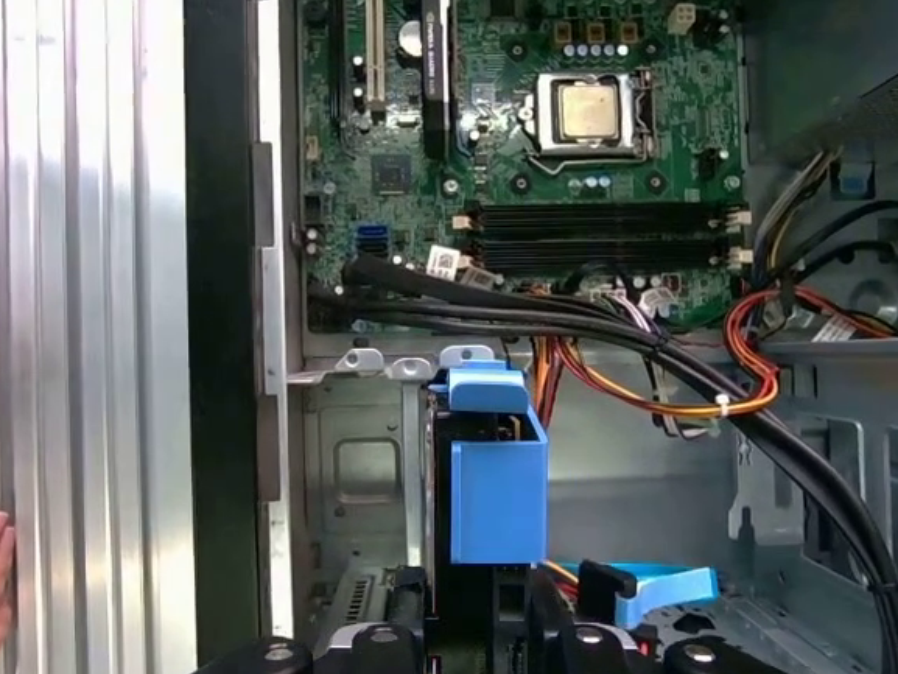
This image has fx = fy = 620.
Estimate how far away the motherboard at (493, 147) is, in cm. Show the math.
Real span ≈ 24.2 cm
Opposite edges: (304, 147), (741, 147)
Apparent span = 741 − 304 = 437 px
Depth = focal length × real span ÷ apparent span = 620 × 24.2 ÷ 437 = 34.3 cm
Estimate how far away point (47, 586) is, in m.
0.346
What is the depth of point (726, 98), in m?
0.342
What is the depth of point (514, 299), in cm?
26.8
